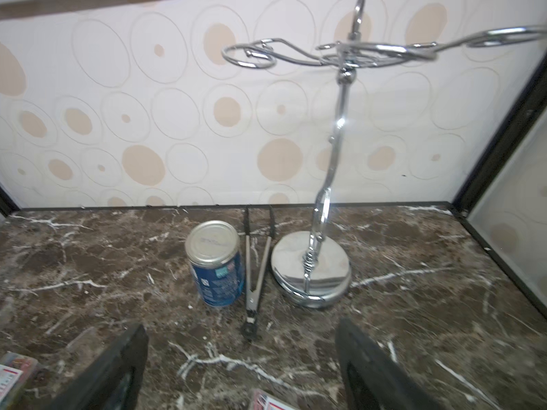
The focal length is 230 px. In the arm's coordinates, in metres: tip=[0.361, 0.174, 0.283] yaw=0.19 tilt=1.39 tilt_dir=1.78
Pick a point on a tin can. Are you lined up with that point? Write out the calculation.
Tin can: pixel (213, 240)
Spot straight below the gripper: below the image
Offset right in the image ≈ -0.058 m
Offset up in the image ≈ 0.205 m
Image right, in the arm's axes = (cos(yaw), sin(yaw)) = (cos(0.19), sin(0.19)) = (0.982, 0.189)
Image up, in the arm's axes = (-sin(yaw), cos(yaw)) = (-0.189, 0.982)
Move = offset right × image right + offset up × image up = -0.058 × (0.982, 0.189) + 0.205 × (-0.189, 0.982) = (-0.096, 0.190) m
Target = tip + move = (0.361, 0.174) + (-0.096, 0.190) = (0.265, 0.364) m
Distance to move = √((-0.096)² + 0.190²) = 0.213 m
Lined up (within 0.02 m)? 0.213 ≥ 0.02, so no
